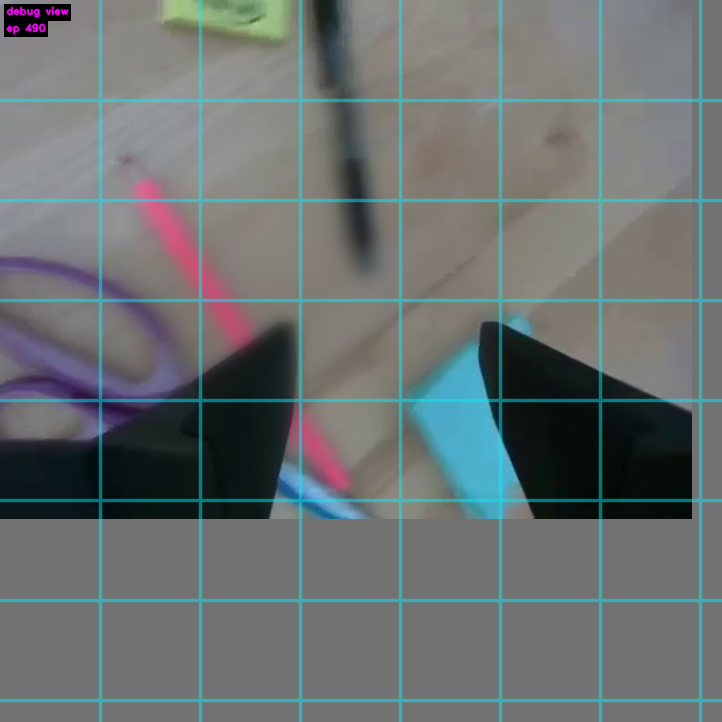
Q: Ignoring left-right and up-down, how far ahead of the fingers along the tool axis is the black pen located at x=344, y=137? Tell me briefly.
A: Approx. 12.1 cm.
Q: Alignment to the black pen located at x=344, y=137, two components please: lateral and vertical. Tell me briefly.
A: It needs 1.2 cm left and 3.7 cm up.
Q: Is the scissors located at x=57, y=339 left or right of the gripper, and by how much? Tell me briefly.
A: Looks like 12.1 cm left.
